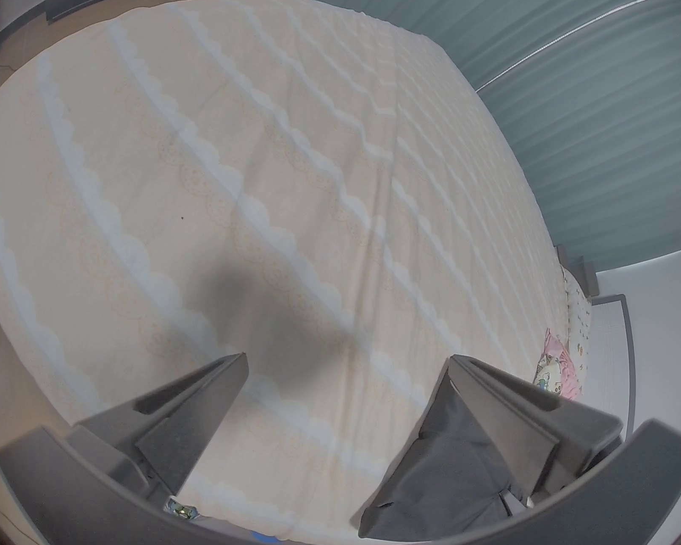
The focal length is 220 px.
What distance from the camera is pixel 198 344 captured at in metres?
0.11

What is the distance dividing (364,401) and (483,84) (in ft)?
5.22

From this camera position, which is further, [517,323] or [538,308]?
[538,308]

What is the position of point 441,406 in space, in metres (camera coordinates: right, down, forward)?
(0.099, 0.135, 0.191)

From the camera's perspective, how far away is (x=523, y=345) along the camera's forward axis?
38.2 centimetres

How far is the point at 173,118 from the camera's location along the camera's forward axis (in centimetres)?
10.9

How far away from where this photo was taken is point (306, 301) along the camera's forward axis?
0.479ft

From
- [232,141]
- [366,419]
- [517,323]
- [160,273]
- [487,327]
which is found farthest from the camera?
[517,323]

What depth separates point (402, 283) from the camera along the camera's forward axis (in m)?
0.20

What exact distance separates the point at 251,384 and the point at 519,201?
2.825ft

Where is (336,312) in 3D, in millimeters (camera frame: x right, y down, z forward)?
(-3, 28, 157)

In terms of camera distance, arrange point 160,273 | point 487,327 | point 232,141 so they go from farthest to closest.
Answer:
point 487,327 → point 232,141 → point 160,273

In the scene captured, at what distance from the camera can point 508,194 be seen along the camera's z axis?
50.5 cm

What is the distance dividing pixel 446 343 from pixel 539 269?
664mm

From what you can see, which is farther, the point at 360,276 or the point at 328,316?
the point at 360,276

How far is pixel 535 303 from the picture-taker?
483mm

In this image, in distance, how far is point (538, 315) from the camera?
490mm

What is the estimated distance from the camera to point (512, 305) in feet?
1.19

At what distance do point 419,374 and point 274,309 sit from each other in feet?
0.49

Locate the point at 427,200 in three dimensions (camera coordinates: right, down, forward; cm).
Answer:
(10.4, -8.5, 24.5)

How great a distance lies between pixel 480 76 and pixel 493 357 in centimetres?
147.6

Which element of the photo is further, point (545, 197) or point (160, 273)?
point (545, 197)

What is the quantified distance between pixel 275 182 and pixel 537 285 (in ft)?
2.46
